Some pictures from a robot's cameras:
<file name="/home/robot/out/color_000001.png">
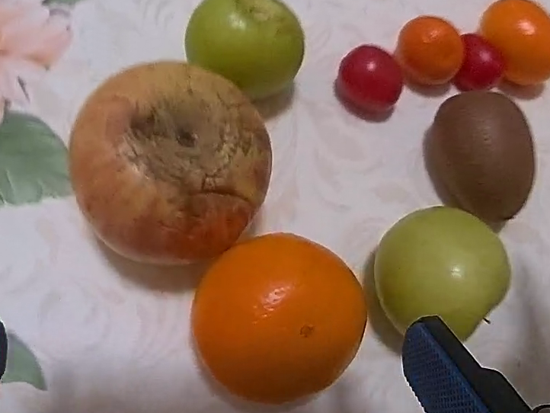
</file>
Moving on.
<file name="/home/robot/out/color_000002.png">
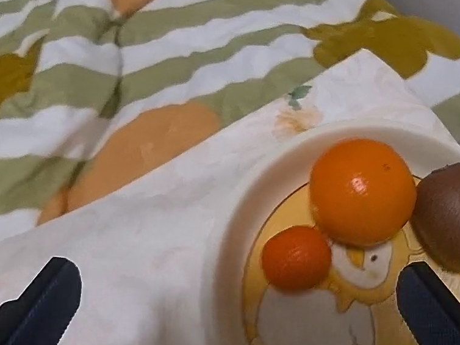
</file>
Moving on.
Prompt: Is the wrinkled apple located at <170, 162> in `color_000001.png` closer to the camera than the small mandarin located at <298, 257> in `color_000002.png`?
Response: yes

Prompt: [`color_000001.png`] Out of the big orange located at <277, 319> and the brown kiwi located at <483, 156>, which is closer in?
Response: big orange

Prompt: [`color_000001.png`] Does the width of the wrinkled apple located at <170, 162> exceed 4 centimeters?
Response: yes

